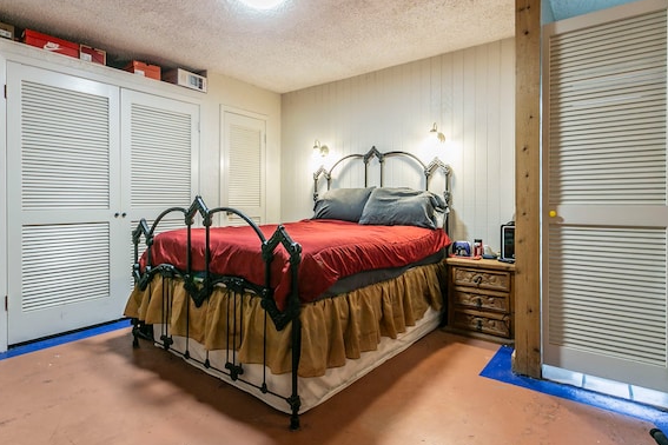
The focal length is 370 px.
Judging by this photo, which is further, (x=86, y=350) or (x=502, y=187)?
(x=502, y=187)

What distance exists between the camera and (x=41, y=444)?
5.44 feet

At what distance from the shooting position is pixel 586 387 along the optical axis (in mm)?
2272

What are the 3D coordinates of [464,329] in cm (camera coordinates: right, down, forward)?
(108, 88, 316)

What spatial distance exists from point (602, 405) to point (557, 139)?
1.52m

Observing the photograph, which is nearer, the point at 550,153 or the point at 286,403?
the point at 286,403

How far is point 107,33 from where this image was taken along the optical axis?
3.08 metres

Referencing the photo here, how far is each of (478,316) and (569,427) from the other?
48.9 inches

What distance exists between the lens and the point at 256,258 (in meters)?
2.00

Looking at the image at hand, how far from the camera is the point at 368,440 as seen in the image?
5.69 feet

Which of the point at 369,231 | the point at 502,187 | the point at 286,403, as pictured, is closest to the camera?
the point at 286,403

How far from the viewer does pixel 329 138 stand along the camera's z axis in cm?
450

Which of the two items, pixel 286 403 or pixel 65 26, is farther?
pixel 65 26

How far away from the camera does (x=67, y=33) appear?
121 inches

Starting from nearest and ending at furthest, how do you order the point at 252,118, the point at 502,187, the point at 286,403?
the point at 286,403 < the point at 502,187 < the point at 252,118

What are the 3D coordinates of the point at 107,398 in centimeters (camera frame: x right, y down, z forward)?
(-125, 97, 205)

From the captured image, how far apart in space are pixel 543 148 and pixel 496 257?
116cm

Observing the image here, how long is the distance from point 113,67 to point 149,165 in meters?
1.04

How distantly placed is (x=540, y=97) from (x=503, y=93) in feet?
3.50

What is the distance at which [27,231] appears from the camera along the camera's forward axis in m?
2.84

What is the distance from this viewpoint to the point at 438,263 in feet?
10.8

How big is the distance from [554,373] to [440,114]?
2396 millimetres

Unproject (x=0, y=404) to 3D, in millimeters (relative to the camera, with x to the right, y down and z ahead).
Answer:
(-1783, 972, 1972)
